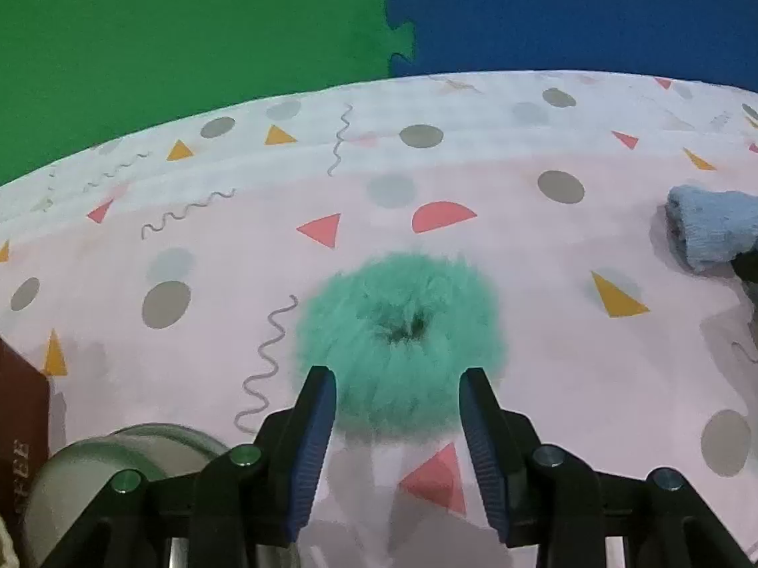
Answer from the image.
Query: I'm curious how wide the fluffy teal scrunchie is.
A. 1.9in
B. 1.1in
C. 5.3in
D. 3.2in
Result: D
